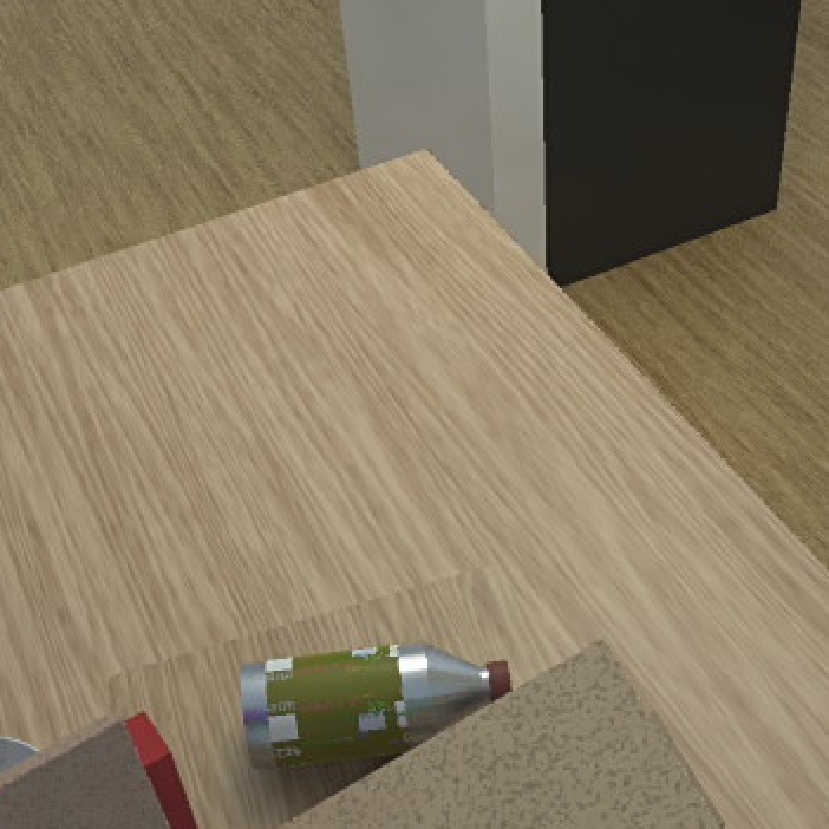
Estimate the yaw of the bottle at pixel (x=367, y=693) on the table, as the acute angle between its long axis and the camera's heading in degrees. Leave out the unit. 88
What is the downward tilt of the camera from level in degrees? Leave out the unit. 42
